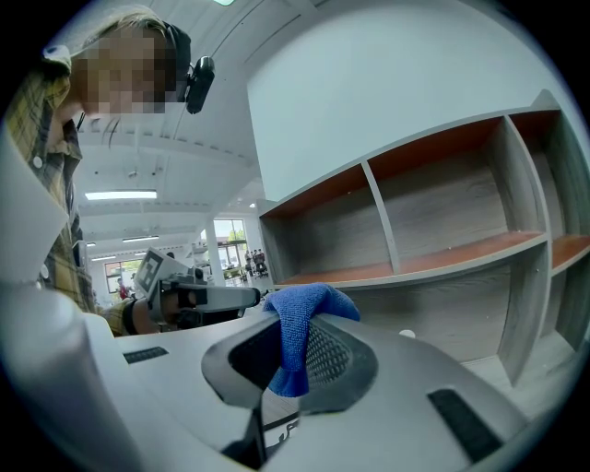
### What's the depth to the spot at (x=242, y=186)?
The camera is 2646 mm from the spot at (x=242, y=186).

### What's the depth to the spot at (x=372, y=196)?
The camera is 324 mm from the spot at (x=372, y=196).

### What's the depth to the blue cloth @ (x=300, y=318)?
The camera is 87 mm from the blue cloth @ (x=300, y=318).

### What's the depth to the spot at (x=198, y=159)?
The camera is 1797 mm from the spot at (x=198, y=159).

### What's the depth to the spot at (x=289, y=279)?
The camera is 418 mm from the spot at (x=289, y=279).

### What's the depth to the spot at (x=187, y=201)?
The camera is 2789 mm from the spot at (x=187, y=201).

